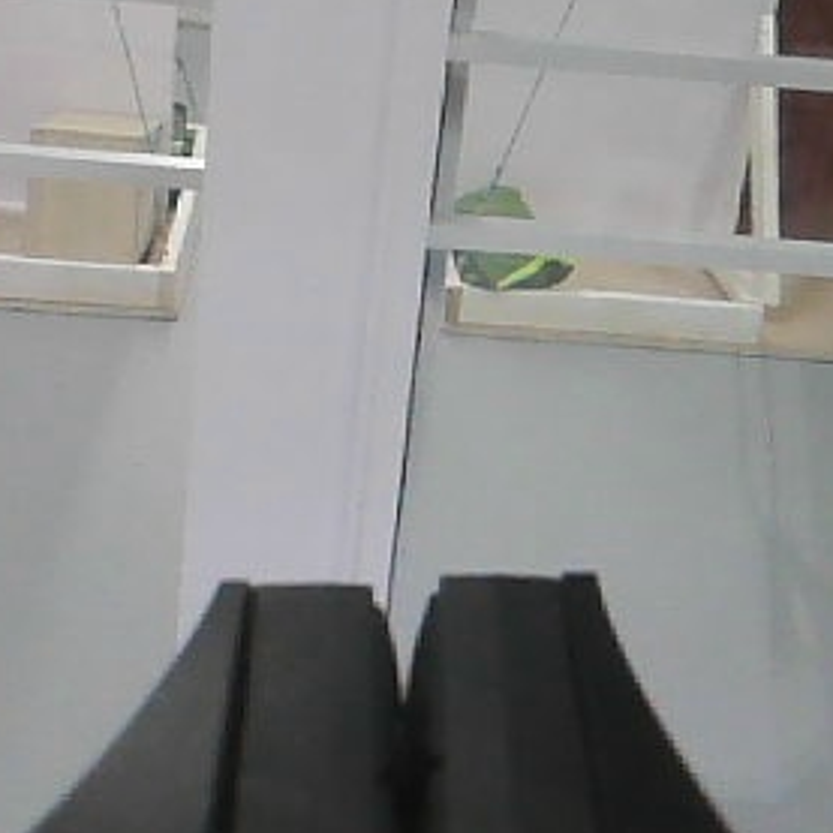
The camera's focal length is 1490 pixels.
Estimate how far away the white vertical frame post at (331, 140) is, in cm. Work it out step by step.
True size ≈ 7.5 cm
Opposite edges: (211, 131), (436, 149)
Apparent size = √((436 − 211)² + (149 − 131)²) = 226 px
Depth = focal length × true size / apparent size = 1490 × 7.5 / 226 = 49.4 cm
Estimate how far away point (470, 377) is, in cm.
53.5
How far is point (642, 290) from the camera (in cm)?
52.9
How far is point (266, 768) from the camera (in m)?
0.089
